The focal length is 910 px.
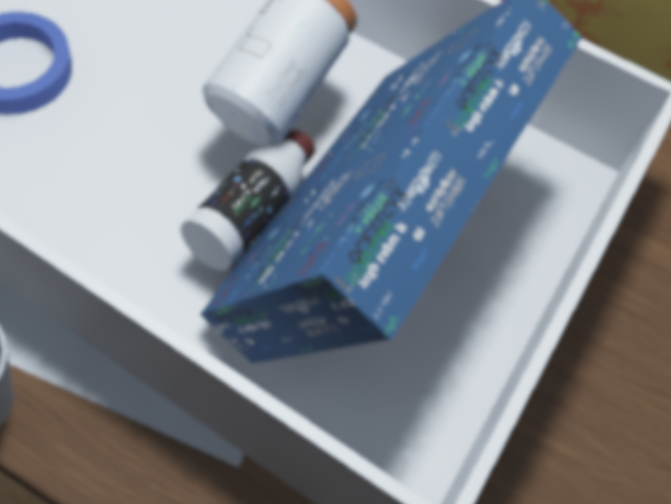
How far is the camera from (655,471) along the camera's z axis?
0.712 metres

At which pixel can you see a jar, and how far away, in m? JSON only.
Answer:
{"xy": [279, 59], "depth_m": 0.695}

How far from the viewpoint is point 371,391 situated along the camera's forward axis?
71.0cm

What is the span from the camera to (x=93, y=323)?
2.139 ft

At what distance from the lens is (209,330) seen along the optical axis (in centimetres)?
71.7

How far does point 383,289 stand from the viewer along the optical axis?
1.787ft

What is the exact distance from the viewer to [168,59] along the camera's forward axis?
2.744ft

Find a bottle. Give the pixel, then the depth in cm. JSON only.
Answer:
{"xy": [245, 199], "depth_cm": 69.2}

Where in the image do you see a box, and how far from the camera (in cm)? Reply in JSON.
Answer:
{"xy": [393, 187], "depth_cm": 56.2}

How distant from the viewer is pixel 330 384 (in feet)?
2.326

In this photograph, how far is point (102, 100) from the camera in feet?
2.645
